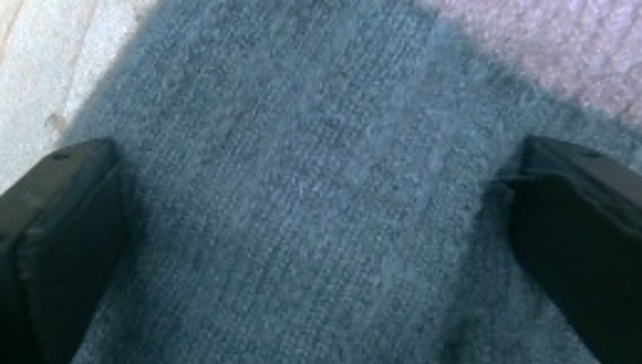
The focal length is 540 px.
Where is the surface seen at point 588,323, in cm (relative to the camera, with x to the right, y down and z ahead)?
(3.5, 1.9, 7.4)

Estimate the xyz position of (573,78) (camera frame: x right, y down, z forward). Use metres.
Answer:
(0.045, -0.019, 0.100)

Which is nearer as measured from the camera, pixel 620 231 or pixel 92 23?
pixel 620 231

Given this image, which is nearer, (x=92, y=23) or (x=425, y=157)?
(x=425, y=157)

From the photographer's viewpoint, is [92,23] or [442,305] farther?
[92,23]

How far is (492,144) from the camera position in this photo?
9.5cm

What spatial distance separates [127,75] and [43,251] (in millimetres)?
44

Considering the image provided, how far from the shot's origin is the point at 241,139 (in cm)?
9.1

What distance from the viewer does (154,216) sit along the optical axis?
0.09m

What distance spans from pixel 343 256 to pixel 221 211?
0.070 feet

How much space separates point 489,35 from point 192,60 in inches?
2.12

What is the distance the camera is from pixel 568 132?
9.9cm

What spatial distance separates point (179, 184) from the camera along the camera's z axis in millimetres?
89

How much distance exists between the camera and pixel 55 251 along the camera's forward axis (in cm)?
6.4

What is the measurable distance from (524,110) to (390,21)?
2.8cm

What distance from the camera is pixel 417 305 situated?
0.291 feet

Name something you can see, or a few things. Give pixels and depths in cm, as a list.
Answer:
- grey-and-pink glove [338, 209]: 8.9 cm

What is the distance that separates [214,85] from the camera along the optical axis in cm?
9.3
